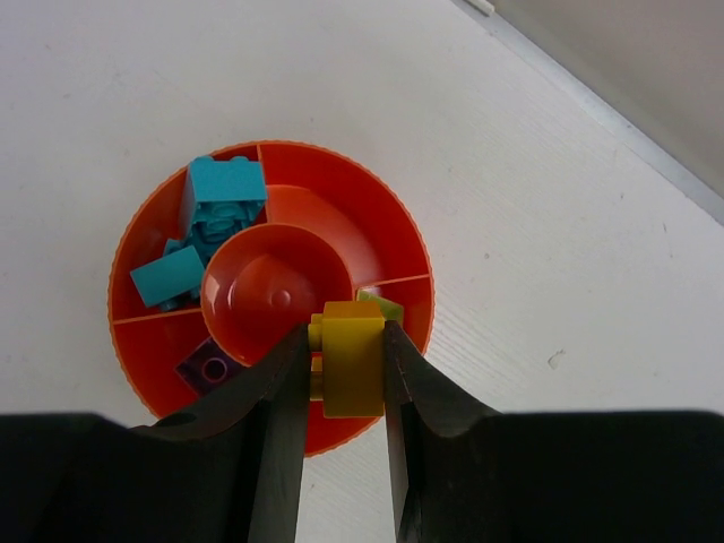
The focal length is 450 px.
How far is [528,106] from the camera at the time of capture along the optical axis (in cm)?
34.2

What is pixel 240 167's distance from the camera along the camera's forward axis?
0.657 feet

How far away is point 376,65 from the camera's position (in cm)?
32.2

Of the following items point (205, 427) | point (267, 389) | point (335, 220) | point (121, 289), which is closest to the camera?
point (205, 427)

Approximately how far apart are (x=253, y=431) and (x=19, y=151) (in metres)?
0.304

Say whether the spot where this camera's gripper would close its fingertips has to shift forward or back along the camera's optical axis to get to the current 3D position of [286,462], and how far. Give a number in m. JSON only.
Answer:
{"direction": "back", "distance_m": 0.056}

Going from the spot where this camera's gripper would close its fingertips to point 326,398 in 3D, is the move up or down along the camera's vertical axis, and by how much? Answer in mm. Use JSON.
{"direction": "down", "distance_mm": 19}

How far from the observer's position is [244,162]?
202 millimetres

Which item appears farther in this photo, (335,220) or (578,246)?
(578,246)

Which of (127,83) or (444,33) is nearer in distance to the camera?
(127,83)

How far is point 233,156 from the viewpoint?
21.1 cm

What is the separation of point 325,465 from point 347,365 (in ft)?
0.623

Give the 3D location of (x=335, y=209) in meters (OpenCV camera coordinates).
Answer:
(-0.018, -0.040, 0.277)

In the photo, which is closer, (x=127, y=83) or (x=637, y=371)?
(x=127, y=83)

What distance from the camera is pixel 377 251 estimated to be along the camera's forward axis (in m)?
0.264

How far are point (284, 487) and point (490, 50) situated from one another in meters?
0.347

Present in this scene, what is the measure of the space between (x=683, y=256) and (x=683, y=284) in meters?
0.023

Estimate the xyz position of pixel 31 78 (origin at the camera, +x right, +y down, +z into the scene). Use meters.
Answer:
(-0.211, -0.124, 0.280)

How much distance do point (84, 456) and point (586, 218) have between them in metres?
0.371

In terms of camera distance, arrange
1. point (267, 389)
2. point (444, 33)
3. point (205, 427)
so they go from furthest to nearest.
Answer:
point (444, 33), point (267, 389), point (205, 427)

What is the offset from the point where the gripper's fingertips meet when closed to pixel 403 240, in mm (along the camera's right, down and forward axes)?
(26, -37, 85)

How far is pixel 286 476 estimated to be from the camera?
3.68 inches

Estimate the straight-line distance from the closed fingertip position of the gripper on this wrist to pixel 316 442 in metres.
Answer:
0.085

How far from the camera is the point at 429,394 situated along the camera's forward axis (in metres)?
0.086

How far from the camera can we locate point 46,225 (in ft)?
0.906

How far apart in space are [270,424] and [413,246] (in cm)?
15.9

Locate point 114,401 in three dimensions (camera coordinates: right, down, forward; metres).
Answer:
(-0.155, 0.079, 0.276)
